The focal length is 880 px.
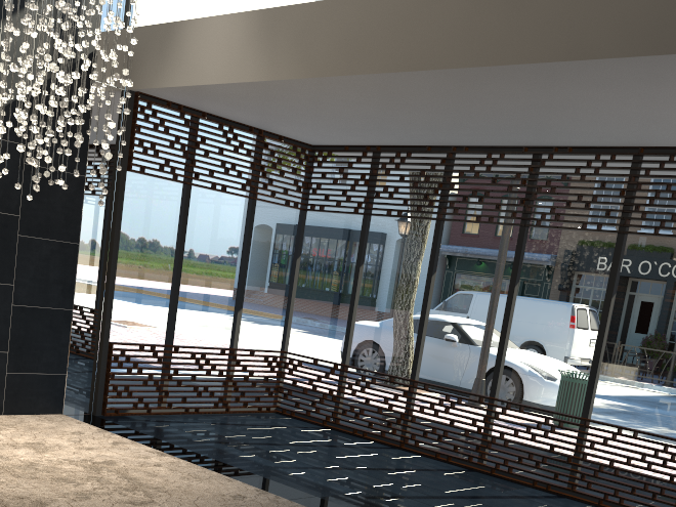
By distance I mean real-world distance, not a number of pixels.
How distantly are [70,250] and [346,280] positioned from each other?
2.81 metres

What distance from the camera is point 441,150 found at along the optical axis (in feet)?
27.7

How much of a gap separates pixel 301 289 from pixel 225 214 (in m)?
1.21

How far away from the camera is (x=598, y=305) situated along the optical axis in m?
7.25

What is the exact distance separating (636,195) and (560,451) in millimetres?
2105

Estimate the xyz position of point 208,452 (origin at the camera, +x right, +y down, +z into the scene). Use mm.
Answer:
(-1027, 1559, 6831)

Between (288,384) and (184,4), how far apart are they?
147 inches

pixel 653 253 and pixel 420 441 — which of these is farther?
pixel 420 441

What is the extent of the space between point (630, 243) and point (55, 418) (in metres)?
4.88

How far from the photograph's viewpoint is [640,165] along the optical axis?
7219mm

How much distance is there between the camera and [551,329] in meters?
7.49

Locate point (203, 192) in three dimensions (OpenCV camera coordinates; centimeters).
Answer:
(-127, -56, 851)

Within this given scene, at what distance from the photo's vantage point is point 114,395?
25.5 feet

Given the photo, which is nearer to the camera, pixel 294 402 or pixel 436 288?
pixel 436 288

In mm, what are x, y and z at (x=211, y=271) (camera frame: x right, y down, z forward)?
(-1227, 181, 8646)

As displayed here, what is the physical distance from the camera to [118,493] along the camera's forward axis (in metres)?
5.20

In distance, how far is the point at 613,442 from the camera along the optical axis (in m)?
7.00

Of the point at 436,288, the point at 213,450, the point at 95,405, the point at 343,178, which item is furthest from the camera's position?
the point at 343,178

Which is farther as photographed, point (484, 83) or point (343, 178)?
point (343, 178)

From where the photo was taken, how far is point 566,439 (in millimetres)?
7249

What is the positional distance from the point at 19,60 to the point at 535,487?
513 centimetres

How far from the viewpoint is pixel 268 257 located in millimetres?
9214

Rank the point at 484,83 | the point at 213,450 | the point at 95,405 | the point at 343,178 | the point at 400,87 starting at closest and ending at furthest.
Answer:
the point at 484,83
the point at 400,87
the point at 213,450
the point at 95,405
the point at 343,178
